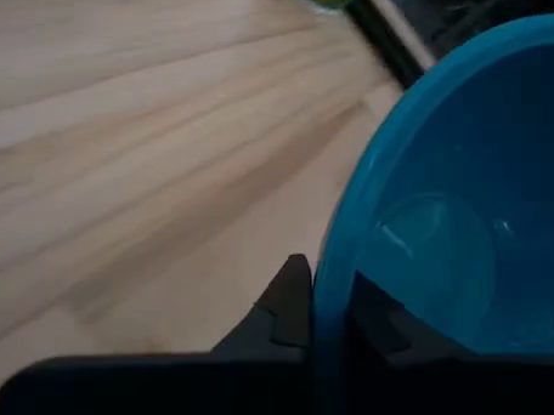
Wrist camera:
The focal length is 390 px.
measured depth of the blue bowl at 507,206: 6 inches
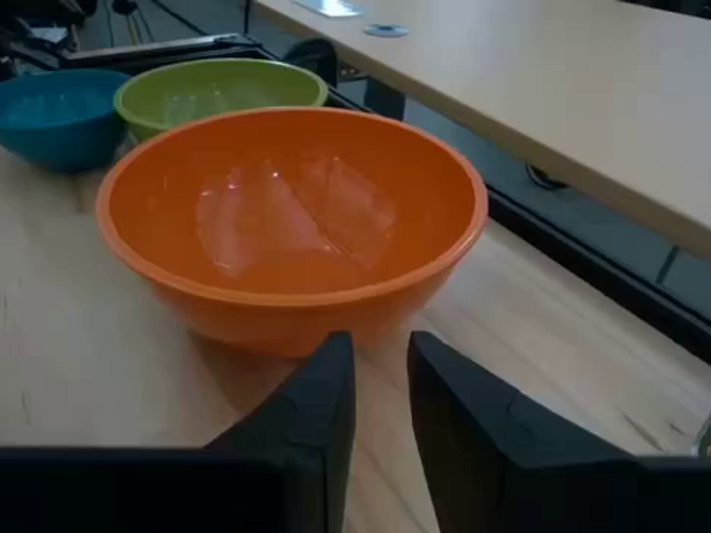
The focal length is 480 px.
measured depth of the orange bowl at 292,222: 15 inches
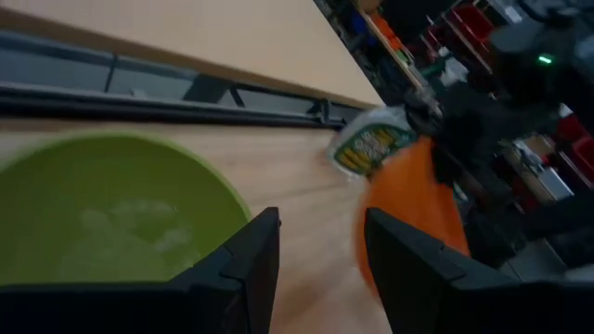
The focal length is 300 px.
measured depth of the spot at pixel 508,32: 12 inches
